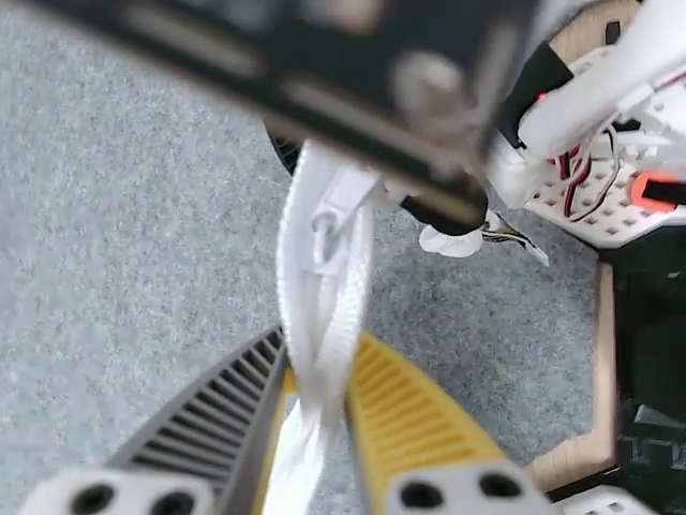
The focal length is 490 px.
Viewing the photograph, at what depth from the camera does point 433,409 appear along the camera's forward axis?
8.9 centimetres

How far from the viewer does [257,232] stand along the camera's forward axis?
32.7 cm

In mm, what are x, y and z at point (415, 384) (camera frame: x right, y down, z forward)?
(17, 26, 97)

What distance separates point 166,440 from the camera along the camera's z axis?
0.08 metres

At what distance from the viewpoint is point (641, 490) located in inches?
9.34

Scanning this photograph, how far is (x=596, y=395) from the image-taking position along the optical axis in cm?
24.9

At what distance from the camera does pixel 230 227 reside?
1.097ft

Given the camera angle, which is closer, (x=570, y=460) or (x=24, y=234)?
(x=570, y=460)

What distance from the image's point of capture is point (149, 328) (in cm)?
34.9

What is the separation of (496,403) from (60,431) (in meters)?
0.32

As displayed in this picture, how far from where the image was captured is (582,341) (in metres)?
0.25

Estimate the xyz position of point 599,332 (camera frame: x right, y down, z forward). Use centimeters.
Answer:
(13.8, 4.1, 25.1)

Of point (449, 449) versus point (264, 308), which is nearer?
point (449, 449)

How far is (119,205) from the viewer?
1.216ft

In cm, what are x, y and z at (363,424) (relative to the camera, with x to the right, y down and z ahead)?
(0.6, 3.2, 8.9)

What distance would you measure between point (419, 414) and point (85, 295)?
1.148ft

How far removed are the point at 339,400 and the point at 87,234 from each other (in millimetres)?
337

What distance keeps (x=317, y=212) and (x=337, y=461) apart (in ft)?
0.72

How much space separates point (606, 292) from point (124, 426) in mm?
320

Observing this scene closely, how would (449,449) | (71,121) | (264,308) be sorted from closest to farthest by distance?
1. (449,449)
2. (264,308)
3. (71,121)

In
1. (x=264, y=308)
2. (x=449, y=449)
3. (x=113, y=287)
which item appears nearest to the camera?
(x=449, y=449)

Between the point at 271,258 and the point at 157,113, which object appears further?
the point at 157,113

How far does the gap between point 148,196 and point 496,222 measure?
0.25 metres
